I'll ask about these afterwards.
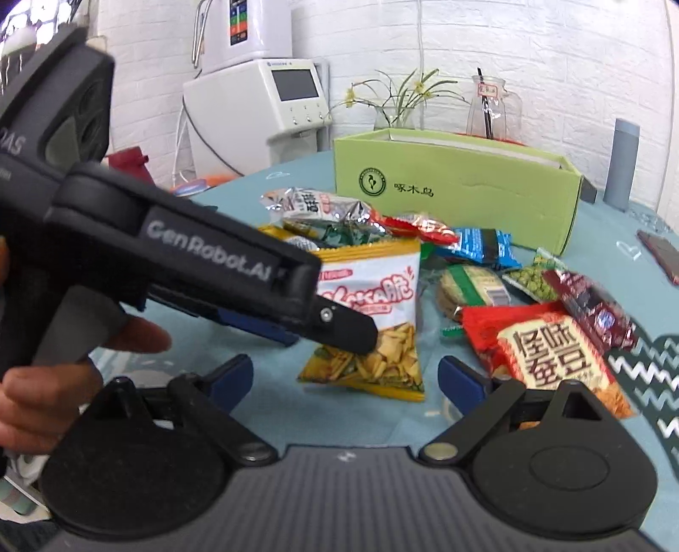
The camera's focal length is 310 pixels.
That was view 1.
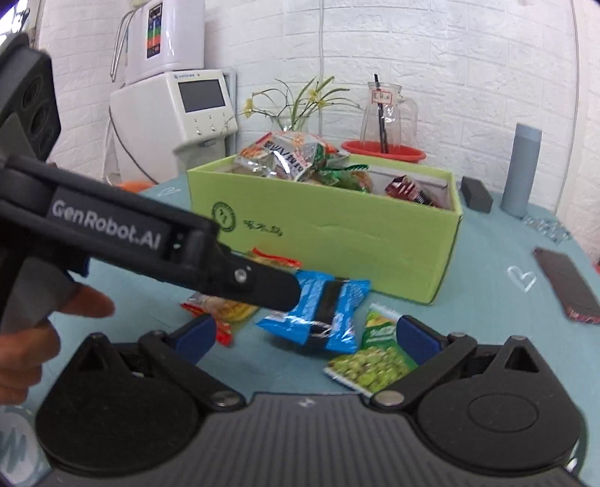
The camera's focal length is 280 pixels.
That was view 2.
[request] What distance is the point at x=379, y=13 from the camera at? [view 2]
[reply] Depth: 489mm.
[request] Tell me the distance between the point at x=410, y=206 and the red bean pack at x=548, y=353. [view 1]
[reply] Best guess: 239mm.
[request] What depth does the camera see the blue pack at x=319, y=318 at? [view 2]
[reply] The depth is 189mm.
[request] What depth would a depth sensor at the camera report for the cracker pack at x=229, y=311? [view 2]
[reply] The depth is 210mm.
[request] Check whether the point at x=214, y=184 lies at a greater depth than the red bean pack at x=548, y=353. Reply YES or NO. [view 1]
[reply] YES
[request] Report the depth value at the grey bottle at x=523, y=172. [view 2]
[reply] Looks like 408mm.
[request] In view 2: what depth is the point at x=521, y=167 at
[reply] I'd say 407mm.
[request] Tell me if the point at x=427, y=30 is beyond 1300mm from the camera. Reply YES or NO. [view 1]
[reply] NO
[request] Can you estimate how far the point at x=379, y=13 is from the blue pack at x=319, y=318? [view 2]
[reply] My estimate is 717mm.
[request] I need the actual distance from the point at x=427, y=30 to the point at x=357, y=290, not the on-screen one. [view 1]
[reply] Estimated: 809mm.
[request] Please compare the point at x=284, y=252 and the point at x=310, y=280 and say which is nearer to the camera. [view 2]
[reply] The point at x=310, y=280 is nearer the lens.
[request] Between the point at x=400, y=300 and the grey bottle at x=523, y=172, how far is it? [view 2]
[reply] Approximately 417mm.
